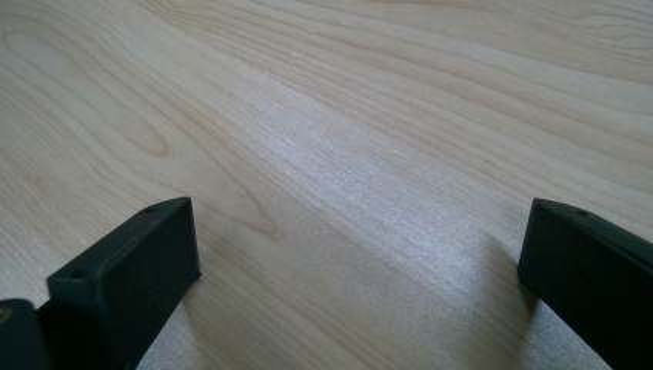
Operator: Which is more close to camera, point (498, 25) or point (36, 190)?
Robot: Point (36, 190)
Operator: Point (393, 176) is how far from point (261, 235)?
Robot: 1.8 in
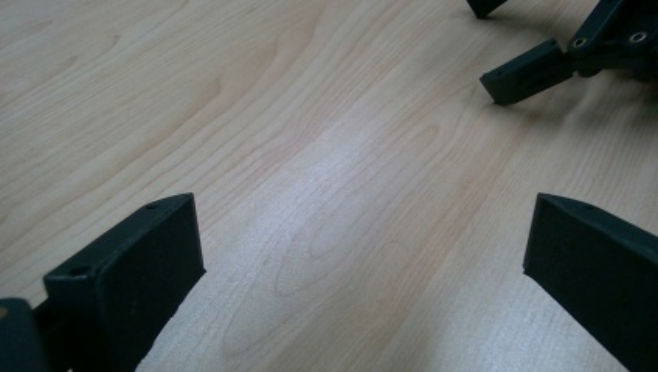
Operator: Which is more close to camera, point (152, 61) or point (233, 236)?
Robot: Point (233, 236)
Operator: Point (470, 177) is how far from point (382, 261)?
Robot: 2.6 in
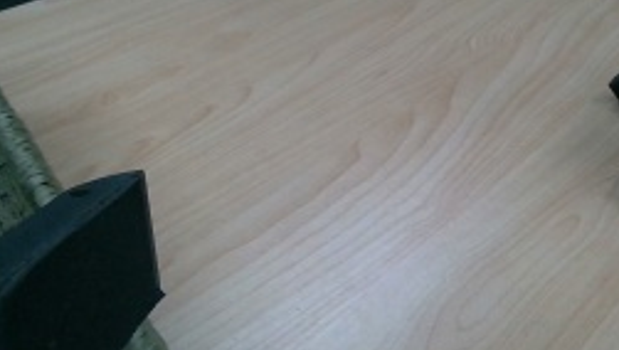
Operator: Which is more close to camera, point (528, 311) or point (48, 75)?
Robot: Point (528, 311)
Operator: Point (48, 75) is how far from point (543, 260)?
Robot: 14.4 in
